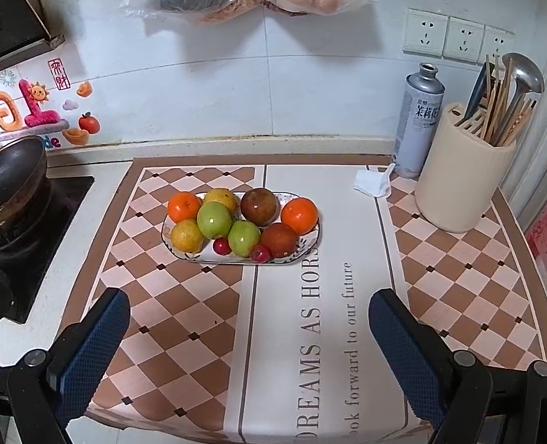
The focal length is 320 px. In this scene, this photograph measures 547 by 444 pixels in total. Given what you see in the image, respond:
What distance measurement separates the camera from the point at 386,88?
22.70 inches

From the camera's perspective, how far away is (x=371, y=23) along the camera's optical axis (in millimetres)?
472

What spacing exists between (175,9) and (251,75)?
0.227 metres

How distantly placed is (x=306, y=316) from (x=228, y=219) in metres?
0.194

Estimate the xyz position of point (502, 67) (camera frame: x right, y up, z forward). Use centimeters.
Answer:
(38.3, 24.1, 36.7)

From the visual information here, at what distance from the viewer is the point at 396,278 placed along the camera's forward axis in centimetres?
49.4

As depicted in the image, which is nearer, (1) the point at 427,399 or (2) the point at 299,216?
(1) the point at 427,399

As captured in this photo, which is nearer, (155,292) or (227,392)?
(227,392)

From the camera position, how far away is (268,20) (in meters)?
0.480

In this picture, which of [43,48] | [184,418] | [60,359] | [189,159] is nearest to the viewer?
[60,359]

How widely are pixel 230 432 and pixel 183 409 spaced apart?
0.231 ft

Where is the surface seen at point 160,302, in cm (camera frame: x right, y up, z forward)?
(-18.1, -13.2, 47.9)

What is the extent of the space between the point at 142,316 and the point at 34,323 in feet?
0.757

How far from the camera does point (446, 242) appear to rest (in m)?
0.531

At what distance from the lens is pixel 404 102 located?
0.545 m

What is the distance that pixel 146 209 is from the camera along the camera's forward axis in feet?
2.017

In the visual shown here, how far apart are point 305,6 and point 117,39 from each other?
0.378 metres

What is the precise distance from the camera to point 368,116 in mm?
634

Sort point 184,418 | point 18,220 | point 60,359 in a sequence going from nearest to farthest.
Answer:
point 60,359, point 184,418, point 18,220

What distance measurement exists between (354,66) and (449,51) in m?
0.206

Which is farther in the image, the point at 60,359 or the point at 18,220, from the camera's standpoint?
the point at 18,220

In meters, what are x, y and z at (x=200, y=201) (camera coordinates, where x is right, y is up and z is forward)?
(-0.134, 0.038, 0.572)

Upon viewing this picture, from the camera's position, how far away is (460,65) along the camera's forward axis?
0.506 meters
